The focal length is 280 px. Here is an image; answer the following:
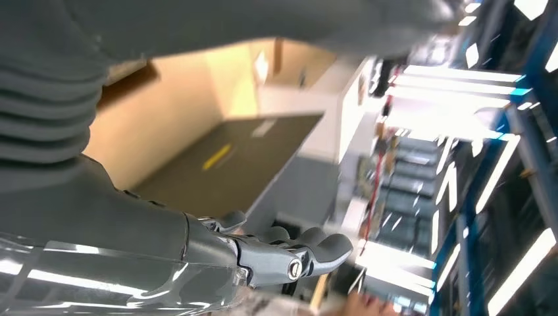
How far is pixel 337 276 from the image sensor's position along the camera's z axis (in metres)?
3.00

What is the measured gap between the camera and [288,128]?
51.4 cm

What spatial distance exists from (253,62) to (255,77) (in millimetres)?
39

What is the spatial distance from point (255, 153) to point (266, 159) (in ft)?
0.12

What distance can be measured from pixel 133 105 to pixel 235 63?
0.30 meters

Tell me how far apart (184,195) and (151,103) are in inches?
6.87

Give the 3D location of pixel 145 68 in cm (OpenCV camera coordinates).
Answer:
(-14.8, -10.4, 31.7)

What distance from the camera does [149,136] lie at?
18.77 inches

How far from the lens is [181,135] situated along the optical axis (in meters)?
0.55

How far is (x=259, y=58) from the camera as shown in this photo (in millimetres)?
755

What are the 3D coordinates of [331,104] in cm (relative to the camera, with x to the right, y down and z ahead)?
(13.3, -14.3, 70.9)

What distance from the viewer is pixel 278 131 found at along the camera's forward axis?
51.0 centimetres

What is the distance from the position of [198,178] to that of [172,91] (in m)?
0.18

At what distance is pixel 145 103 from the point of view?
17.96 inches

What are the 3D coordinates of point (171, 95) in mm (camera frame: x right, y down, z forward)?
(-189, -117, 503)

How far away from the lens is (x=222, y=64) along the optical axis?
0.62 meters

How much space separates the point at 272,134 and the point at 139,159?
22.6 centimetres

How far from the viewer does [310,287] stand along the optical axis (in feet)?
8.75
